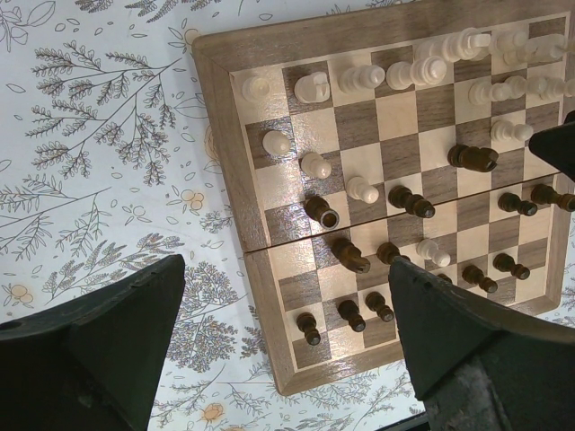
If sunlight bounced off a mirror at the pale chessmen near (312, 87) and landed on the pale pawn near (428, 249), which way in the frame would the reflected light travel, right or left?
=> Right.
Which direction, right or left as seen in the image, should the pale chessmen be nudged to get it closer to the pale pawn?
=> Right.
